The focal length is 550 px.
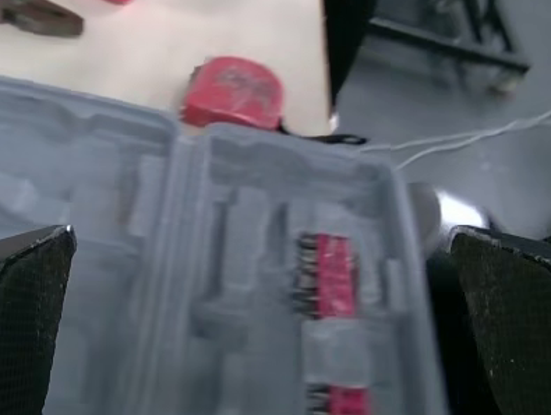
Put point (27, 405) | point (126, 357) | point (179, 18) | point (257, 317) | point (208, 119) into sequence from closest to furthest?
point (27, 405)
point (126, 357)
point (257, 317)
point (208, 119)
point (179, 18)

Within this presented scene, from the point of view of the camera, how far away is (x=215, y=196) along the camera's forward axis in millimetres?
288

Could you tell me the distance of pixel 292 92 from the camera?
1.256 feet

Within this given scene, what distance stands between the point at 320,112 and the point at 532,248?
0.298 metres

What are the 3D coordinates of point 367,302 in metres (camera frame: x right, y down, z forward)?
(0.044, 0.046, 0.273)

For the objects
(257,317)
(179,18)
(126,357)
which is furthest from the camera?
(179,18)

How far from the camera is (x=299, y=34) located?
0.432m

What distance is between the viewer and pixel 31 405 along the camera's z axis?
0.248 ft

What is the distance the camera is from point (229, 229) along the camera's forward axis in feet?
0.895

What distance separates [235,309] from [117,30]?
23.0cm

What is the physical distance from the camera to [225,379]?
232mm

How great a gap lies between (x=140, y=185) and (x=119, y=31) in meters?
0.157

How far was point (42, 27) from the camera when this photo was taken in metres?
0.339

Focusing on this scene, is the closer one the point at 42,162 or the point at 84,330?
the point at 84,330

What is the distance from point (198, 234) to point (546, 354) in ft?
0.648

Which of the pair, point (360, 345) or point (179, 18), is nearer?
point (360, 345)

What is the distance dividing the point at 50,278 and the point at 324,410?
0.583ft

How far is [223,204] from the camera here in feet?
0.939

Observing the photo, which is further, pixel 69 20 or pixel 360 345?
pixel 69 20

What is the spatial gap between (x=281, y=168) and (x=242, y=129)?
32mm

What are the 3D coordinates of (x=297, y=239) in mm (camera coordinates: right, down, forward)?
(11, 16, 287)

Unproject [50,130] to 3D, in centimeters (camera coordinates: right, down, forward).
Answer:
(-12.6, -4.3, 29.2)

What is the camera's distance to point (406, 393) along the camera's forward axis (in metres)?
0.259
